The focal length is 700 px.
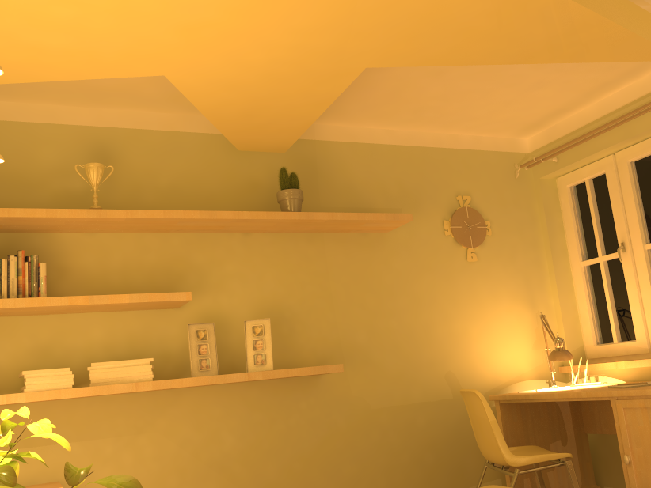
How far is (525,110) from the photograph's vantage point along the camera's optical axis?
427 centimetres

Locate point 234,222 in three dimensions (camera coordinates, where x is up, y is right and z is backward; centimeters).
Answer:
(11, -47, -361)

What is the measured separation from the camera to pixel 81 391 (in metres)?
3.08

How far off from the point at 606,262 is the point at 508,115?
112 cm

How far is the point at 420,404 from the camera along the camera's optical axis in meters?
4.06

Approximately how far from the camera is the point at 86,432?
3327mm

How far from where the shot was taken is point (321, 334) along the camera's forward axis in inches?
154

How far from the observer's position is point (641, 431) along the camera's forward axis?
124 inches

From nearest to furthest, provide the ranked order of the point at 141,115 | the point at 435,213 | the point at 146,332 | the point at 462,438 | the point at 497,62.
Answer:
1. the point at 497,62
2. the point at 146,332
3. the point at 141,115
4. the point at 462,438
5. the point at 435,213

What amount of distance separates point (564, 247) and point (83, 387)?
3119mm

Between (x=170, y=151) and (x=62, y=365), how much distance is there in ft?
4.00

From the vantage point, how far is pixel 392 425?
396cm

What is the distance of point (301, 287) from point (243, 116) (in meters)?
1.07

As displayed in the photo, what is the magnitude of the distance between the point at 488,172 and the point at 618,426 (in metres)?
1.93

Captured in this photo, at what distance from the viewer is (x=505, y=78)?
12.4 feet

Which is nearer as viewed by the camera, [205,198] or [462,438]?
[205,198]

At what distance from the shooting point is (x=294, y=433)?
3722 mm

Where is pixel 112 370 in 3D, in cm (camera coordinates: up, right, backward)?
(-57, -96, -320)

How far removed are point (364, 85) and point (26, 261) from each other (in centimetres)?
186

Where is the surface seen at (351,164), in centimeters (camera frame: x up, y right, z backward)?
(48, 16, -422)

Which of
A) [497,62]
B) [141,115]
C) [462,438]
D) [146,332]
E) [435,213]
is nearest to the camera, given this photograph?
[497,62]

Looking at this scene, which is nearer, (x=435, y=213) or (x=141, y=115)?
(x=141, y=115)

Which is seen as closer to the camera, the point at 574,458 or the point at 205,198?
the point at 205,198
